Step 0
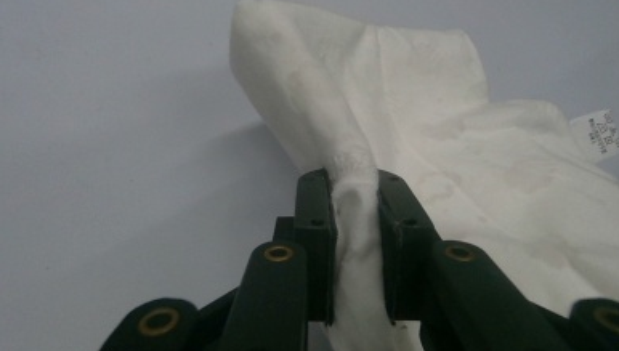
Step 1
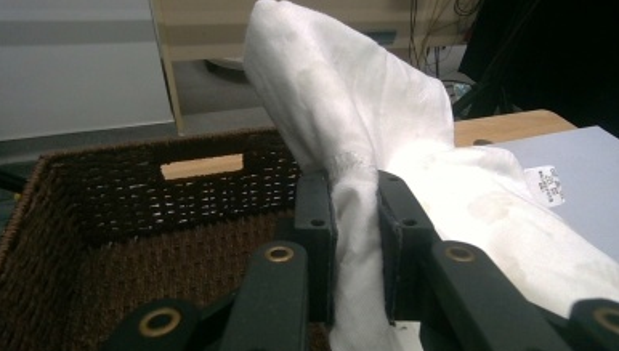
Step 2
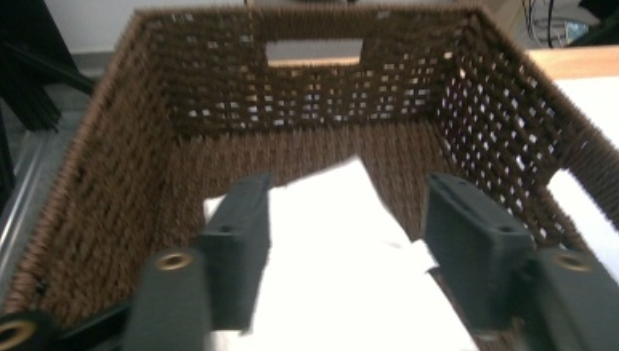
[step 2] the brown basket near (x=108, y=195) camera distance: 0.179 m
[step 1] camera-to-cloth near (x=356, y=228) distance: 0.091 m
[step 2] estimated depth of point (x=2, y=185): 0.918 m
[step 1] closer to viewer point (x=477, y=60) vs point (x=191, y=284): point (x=191, y=284)
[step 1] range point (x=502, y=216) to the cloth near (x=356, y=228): 0.073 m
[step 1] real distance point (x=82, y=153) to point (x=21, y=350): 0.150 m
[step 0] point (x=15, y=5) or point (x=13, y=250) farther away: point (x=15, y=5)
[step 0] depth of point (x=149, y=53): 0.166 m
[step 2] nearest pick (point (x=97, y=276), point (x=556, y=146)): point (x=97, y=276)
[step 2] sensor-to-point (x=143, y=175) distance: 0.230 m
